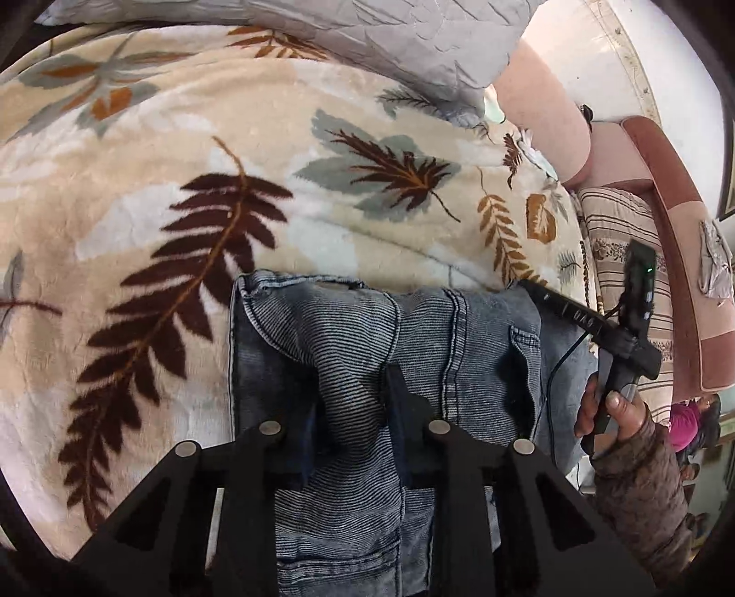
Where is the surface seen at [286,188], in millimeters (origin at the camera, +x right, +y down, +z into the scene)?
(-40, -67, 156)

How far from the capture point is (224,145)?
139 mm

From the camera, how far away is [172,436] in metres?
0.09

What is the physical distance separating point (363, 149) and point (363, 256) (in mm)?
97

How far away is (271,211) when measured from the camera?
0.15 metres

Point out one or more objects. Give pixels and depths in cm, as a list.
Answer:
- blanket [184,151]: 12.4 cm

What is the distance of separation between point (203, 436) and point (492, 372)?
153 mm

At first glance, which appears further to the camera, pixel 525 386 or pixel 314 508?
pixel 525 386

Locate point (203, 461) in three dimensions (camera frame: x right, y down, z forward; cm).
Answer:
(-4.4, 4.6, 6.4)

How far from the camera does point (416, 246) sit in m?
0.20

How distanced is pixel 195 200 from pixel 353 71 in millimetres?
219

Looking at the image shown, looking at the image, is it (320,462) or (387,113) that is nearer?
(320,462)

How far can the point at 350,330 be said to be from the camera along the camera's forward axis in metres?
0.12

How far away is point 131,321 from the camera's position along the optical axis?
0.10 metres

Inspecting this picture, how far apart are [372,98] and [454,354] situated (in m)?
0.25

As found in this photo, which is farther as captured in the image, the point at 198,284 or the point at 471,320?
the point at 471,320

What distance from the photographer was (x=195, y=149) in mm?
128

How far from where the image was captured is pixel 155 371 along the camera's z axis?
0.318 ft
